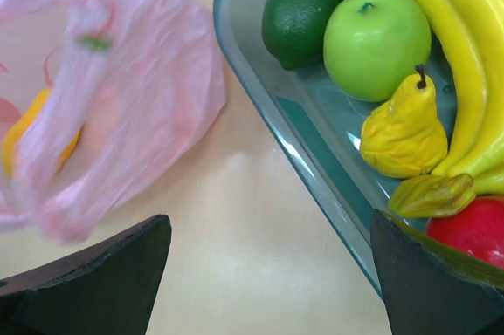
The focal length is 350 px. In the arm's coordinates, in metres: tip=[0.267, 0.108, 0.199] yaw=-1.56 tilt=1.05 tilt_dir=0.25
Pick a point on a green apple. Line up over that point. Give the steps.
Green apple: at (377, 44)
Spot straight below the gripper: (326, 218)
Error right in the image ≈ 0.038 m
Error up in the image ≈ 0.119 m
Image right, in the arm's axes = (cos(yaw), sin(yaw)) = (cos(-1.56), sin(-1.56)) = (0.011, -1.000)
Image up, in the arm's axes = (-sin(yaw), cos(yaw)) = (1.000, 0.011)
Move = error right · image right + error up · image up = 0.038 · (0.011, -1.000) + 0.119 · (1.000, 0.011) = (0.119, -0.037) m
New position = tip + move = (0.267, 0.108) + (0.119, -0.037) = (0.386, 0.071) m
Length of the move = √(0.119² + (-0.037)²) = 0.125 m
Already lined up (within 0.02 m)? 0.125 ≥ 0.02, so no
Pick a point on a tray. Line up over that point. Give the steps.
Tray: at (288, 129)
Spot straight below the gripper: (326, 218)
Error right in the image ≈ -0.026 m
Error up in the image ≈ 0.064 m
Image right, in the arm's axes = (cos(yaw), sin(yaw)) = (cos(-1.56), sin(-1.56)) = (0.011, -1.000)
Image up, in the arm's axes = (-sin(yaw), cos(yaw)) = (1.000, 0.011)
Move = error right · image right + error up · image up = -0.026 · (0.011, -1.000) + 0.064 · (1.000, 0.011) = (0.064, 0.027) m
New position = tip + move = (0.267, 0.108) + (0.064, 0.027) = (0.331, 0.135) m
Length of the move = √(0.064² + 0.027²) = 0.069 m
Already lined up (within 0.02 m)? 0.069 ≥ 0.02, so no
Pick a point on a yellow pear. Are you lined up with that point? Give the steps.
Yellow pear: at (406, 133)
Spot straight below the gripper: (326, 218)
Error right in the image ≈ 0.053 m
Error up in the image ≈ 0.057 m
Image right, in the arm's axes = (cos(yaw), sin(yaw)) = (cos(-1.56), sin(-1.56)) = (0.011, -1.000)
Image up, in the arm's axes = (-sin(yaw), cos(yaw)) = (1.000, 0.011)
Move = error right · image right + error up · image up = 0.053 · (0.011, -1.000) + 0.057 · (1.000, 0.011) = (0.058, -0.052) m
New position = tip + move = (0.267, 0.108) + (0.058, -0.052) = (0.325, 0.056) m
Length of the move = √(0.058² + (-0.052)²) = 0.078 m
Lined up (within 0.02 m)? 0.078 ≥ 0.02, so no
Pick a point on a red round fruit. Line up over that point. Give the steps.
Red round fruit: at (498, 235)
Spot straight below the gripper: (326, 218)
Error right in the image ≈ 0.101 m
Error up in the image ≈ -0.011 m
Image right, in the arm's axes = (cos(yaw), sin(yaw)) = (cos(-1.56), sin(-1.56)) = (0.011, -1.000)
Image up, in the arm's axes = (-sin(yaw), cos(yaw)) = (1.000, 0.011)
Move = error right · image right + error up · image up = 0.101 · (0.011, -1.000) + (-0.011) · (1.000, 0.011) = (-0.010, -0.101) m
New position = tip + move = (0.267, 0.108) + (-0.010, -0.101) = (0.257, 0.007) m
Length of the move = √((-0.010)² + (-0.101)²) = 0.101 m
Already lined up (within 0.02 m)? 0.101 ≥ 0.02, so no
